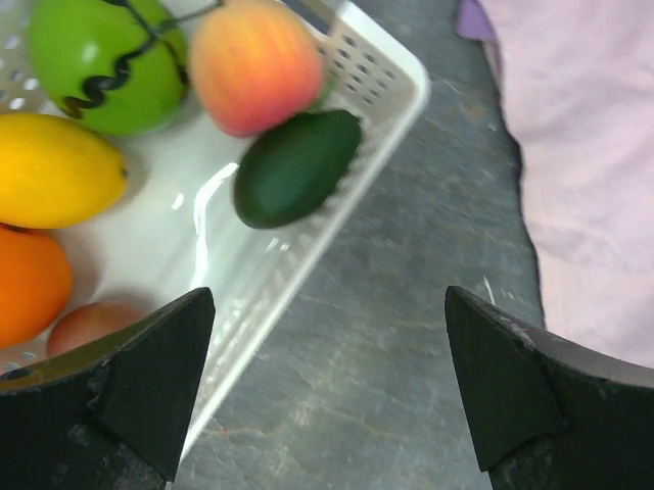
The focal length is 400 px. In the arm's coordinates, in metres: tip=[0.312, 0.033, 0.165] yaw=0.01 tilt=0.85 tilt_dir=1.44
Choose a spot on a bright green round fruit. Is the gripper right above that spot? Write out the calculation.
Bright green round fruit: at (102, 56)
Spot straight below the gripper: (308, 273)
Offset right in the image ≈ -0.102 m
Offset up in the image ≈ 0.111 m
Image right, in the arm's axes = (cos(yaw), sin(yaw)) = (cos(0.01), sin(0.01)) = (1.000, 0.010)
Image up, in the arm's axes = (-sin(yaw), cos(yaw)) = (-0.010, 1.000)
Move = offset right * image right + offset up * image up = -0.102 * (1.000, 0.010) + 0.111 * (-0.010, 1.000) = (-0.103, 0.110) m
New position = tip + move = (0.312, 0.033) + (-0.103, 0.110) = (0.209, 0.143) m
Length of the move = sqrt((-0.103)^2 + 0.110^2) = 0.151 m
Lined up (within 0.02 m)? 0.151 >= 0.02, so no
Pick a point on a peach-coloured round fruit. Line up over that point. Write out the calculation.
Peach-coloured round fruit: at (255, 61)
Spot straight below the gripper: (308, 273)
Offset right in the image ≈ -0.027 m
Offset up in the image ≈ 0.110 m
Image right, in the arm's axes = (cos(yaw), sin(yaw)) = (cos(0.01), sin(0.01)) = (1.000, 0.010)
Image up, in the arm's axes = (-sin(yaw), cos(yaw)) = (-0.010, 1.000)
Move = offset right * image right + offset up * image up = -0.027 * (1.000, 0.010) + 0.110 * (-0.010, 1.000) = (-0.028, 0.110) m
New position = tip + move = (0.312, 0.033) + (-0.028, 0.110) = (0.284, 0.143) m
Length of the move = sqrt((-0.028)^2 + 0.110^2) = 0.114 m
Lined up before the move (within 0.02 m)? 0.114 >= 0.02, so no
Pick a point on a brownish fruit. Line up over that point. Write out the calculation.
Brownish fruit: at (87, 325)
Spot straight below the gripper: (308, 273)
Offset right in the image ≈ -0.131 m
Offset up in the image ≈ -0.033 m
Image right, in the arm's axes = (cos(yaw), sin(yaw)) = (cos(0.01), sin(0.01)) = (1.000, 0.010)
Image up, in the arm's axes = (-sin(yaw), cos(yaw)) = (-0.010, 1.000)
Move = offset right * image right + offset up * image up = -0.131 * (1.000, 0.010) + (-0.033) * (-0.010, 1.000) = (-0.131, -0.034) m
New position = tip + move = (0.312, 0.033) + (-0.131, -0.034) = (0.181, -0.001) m
Length of the move = sqrt((-0.131)^2 + (-0.034)^2) = 0.135 m
Lined up before the move (within 0.02 m)? 0.135 >= 0.02, so no
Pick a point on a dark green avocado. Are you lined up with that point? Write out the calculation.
Dark green avocado: at (296, 168)
Spot straight below the gripper: (308, 273)
Offset right in the image ≈ -0.004 m
Offset up in the image ≈ 0.060 m
Image right, in the arm's axes = (cos(yaw), sin(yaw)) = (cos(0.01), sin(0.01)) = (1.000, 0.010)
Image up, in the arm's axes = (-sin(yaw), cos(yaw)) = (-0.010, 1.000)
Move = offset right * image right + offset up * image up = -0.004 * (1.000, 0.010) + 0.060 * (-0.010, 1.000) = (-0.005, 0.060) m
New position = tip + move = (0.312, 0.033) + (-0.005, 0.060) = (0.307, 0.093) m
Length of the move = sqrt((-0.005)^2 + 0.060^2) = 0.060 m
Lined up (within 0.02 m)? 0.060 >= 0.02, so no
